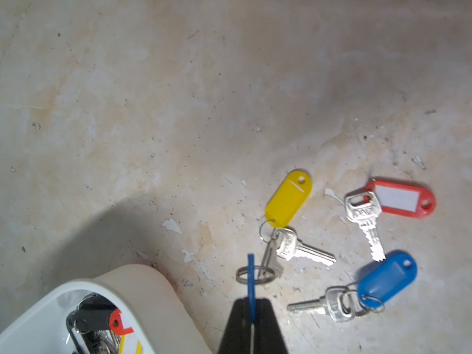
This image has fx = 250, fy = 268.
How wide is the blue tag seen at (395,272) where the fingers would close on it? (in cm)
That'd be about 2.2 centimeters.
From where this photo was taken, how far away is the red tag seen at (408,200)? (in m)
It's 0.184 meters away.
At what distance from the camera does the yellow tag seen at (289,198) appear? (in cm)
That's 20.2 centimeters.
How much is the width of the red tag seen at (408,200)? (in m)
0.023 meters, roughly.
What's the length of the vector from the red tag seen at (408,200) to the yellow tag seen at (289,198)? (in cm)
~8.6 centimeters
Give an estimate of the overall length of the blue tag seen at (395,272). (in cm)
Roughly 4.9 centimeters at its longest.
